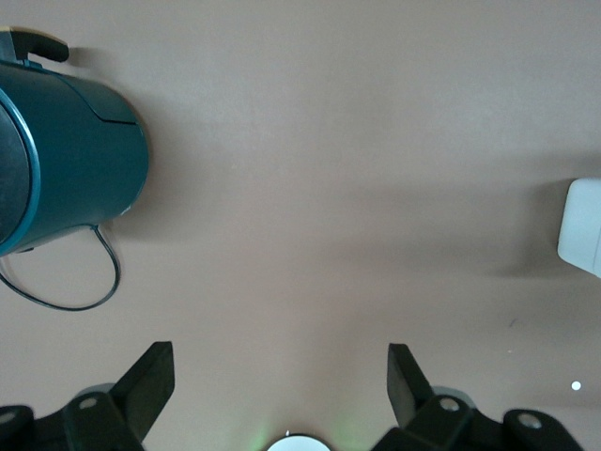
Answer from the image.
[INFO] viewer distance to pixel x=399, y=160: 59.5 centimetres
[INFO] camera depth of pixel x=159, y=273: 64.5 centimetres
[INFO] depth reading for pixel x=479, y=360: 67.5 centimetres
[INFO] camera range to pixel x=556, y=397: 69.1 centimetres
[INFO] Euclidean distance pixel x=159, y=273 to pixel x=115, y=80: 32.6 centimetres
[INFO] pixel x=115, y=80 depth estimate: 57.3 centimetres
